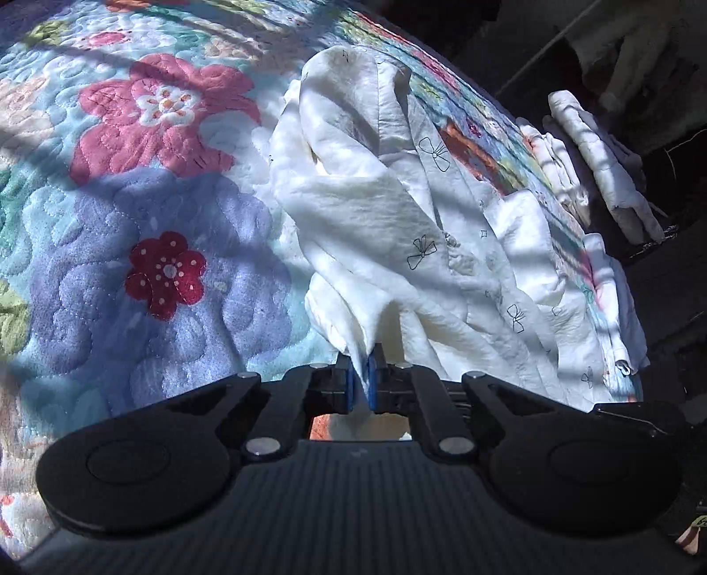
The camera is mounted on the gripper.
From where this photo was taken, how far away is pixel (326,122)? Approx. 205 mm
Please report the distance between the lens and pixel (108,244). Approx. 142 mm
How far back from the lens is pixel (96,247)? Approx. 138 mm
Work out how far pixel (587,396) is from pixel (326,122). Approx. 449 mm
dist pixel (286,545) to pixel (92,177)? Approx. 216 mm
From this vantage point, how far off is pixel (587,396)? Approx. 344 mm
